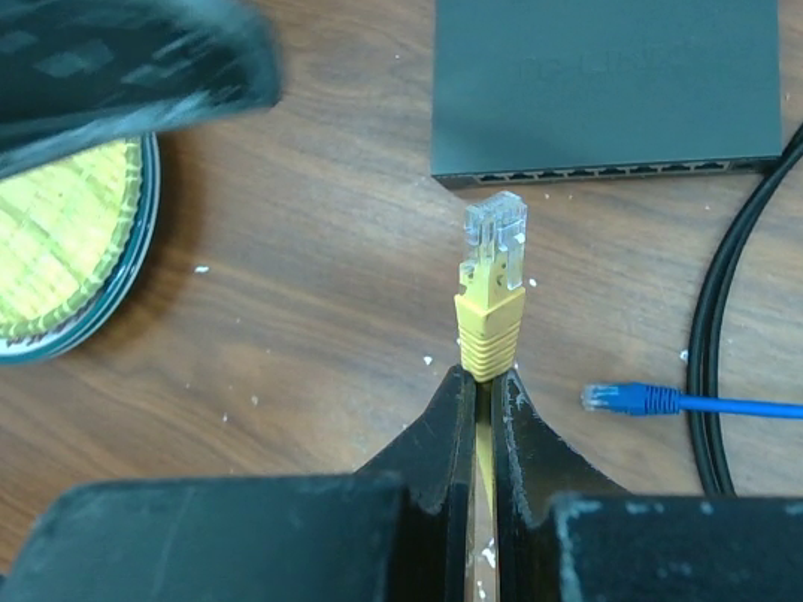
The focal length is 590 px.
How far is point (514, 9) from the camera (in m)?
0.28
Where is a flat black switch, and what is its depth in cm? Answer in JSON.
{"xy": [612, 60], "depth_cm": 27.1}
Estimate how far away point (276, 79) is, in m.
0.08
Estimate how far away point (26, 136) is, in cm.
8.3
